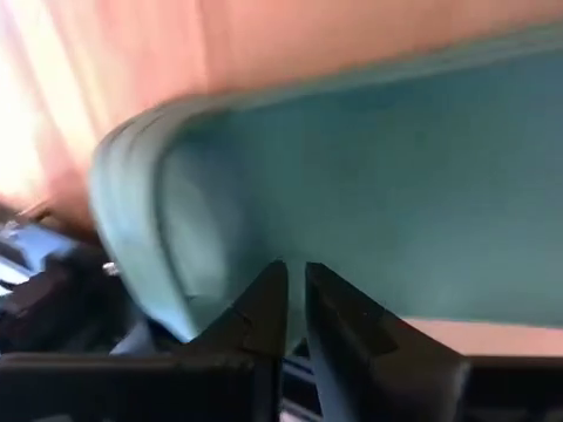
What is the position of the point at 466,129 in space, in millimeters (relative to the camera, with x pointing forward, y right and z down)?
(111, 53, -23)

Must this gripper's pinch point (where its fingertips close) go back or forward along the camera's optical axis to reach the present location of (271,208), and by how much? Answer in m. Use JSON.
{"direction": "forward", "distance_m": 0.045}

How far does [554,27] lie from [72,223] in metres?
0.30

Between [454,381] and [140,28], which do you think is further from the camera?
[140,28]

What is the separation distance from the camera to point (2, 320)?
0.22 m

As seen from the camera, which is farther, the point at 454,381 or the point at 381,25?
the point at 381,25

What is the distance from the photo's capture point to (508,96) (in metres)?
0.10

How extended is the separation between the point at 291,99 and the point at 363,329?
0.282 ft

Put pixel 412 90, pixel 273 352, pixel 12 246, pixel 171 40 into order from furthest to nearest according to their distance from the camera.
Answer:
1. pixel 12 246
2. pixel 171 40
3. pixel 412 90
4. pixel 273 352

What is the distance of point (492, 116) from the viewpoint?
106 mm

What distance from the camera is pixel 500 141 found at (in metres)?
0.11

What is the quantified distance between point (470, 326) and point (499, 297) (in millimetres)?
28

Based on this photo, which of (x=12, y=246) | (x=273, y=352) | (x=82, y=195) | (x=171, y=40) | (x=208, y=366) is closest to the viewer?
(x=208, y=366)

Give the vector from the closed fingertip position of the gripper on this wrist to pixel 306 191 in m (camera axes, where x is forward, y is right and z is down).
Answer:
(0.034, 0.004, -0.027)

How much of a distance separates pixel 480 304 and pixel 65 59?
8.48 inches

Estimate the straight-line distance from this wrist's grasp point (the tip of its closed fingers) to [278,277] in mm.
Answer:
18

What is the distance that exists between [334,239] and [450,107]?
6.4 cm

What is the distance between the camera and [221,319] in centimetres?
7.0

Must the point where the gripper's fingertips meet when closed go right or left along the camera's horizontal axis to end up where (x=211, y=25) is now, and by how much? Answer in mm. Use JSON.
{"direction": "left", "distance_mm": 32}

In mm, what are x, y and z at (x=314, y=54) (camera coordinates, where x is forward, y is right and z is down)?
(128, 11, -53)

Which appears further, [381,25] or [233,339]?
[381,25]

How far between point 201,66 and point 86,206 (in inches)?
6.37

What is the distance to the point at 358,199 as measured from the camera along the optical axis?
0.449 ft

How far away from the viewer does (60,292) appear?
9.47 inches

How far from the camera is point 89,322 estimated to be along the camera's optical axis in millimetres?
250

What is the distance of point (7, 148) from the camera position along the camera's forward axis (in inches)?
10.42

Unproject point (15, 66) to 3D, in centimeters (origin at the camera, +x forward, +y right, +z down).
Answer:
(20.5, -14.9, -8.1)
